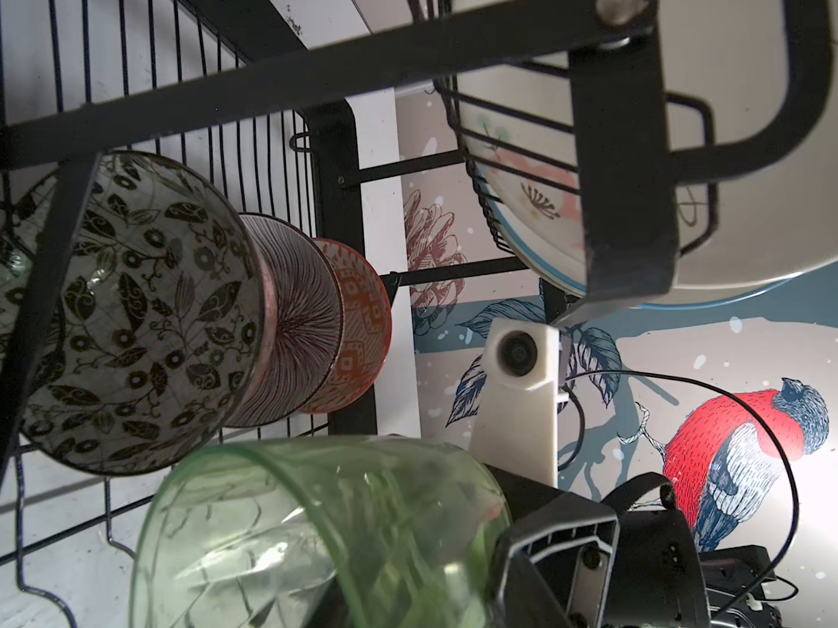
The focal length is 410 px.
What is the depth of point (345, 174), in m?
0.387
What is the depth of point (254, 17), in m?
0.271
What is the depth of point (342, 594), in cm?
7.8
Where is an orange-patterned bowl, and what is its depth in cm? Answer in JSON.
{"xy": [363, 353], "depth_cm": 27.4}
